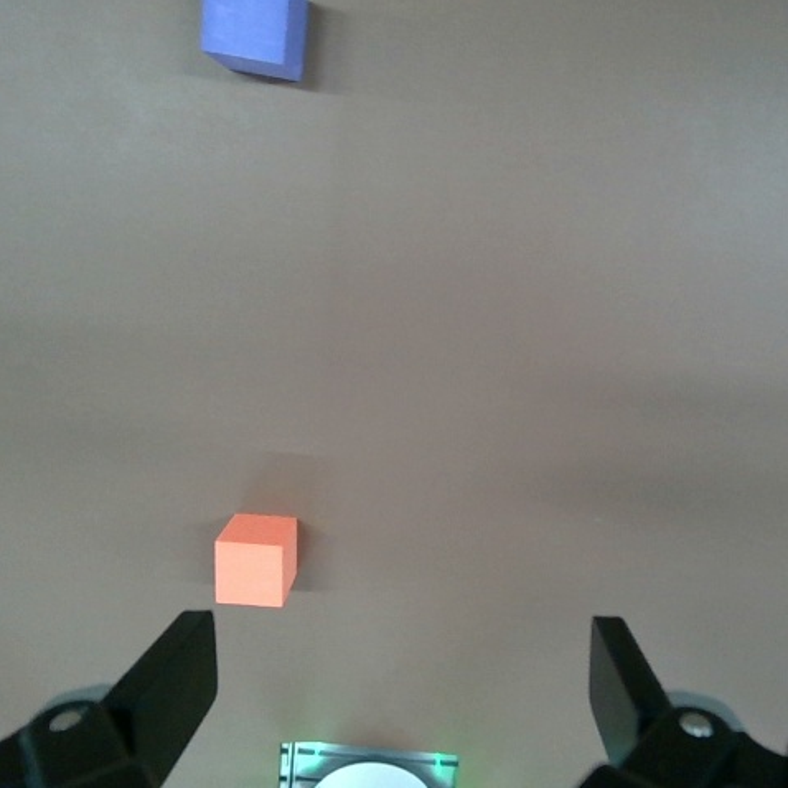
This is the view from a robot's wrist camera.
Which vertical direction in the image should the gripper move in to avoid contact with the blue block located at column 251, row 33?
Down.
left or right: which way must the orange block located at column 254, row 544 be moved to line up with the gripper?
Right.
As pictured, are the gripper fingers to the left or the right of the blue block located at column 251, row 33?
Right.
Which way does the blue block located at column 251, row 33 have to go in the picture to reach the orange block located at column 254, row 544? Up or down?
Down.
